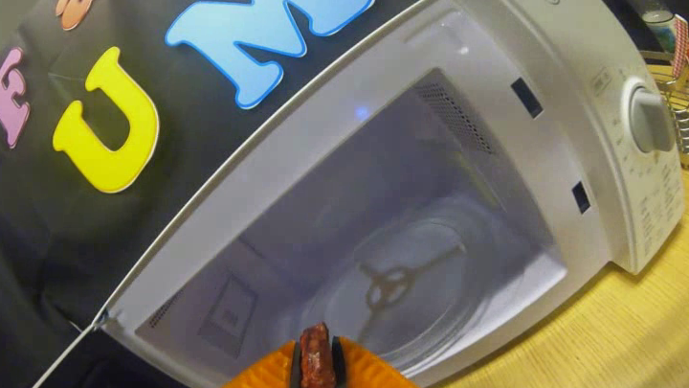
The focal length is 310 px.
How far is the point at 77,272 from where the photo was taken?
551 mm

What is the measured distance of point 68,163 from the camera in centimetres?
52.2

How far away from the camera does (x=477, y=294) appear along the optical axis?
22.5 cm

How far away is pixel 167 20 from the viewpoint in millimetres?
472

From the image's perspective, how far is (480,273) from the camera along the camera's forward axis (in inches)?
9.43

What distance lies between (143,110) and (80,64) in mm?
283

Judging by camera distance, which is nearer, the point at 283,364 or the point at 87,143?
the point at 283,364

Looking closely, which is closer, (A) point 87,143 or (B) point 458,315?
(B) point 458,315

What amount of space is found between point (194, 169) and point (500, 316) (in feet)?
1.79

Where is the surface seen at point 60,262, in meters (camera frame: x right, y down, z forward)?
(-0.726, 0.187, 0.540)

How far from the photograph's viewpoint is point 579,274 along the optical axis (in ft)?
0.57

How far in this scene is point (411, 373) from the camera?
198 mm

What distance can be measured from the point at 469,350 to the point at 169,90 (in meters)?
0.64

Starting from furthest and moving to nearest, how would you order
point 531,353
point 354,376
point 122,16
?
point 122,16 → point 531,353 → point 354,376

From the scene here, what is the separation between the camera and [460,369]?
0.660 feet

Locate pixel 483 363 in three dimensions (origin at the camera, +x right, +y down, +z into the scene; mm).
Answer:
(116, 151, 199)

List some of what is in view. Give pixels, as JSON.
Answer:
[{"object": "pale wooden tabletop", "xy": [653, 349]}, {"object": "wire holder", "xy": [686, 114]}, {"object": "microwave", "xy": [557, 80]}]

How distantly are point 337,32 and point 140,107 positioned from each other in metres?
0.41
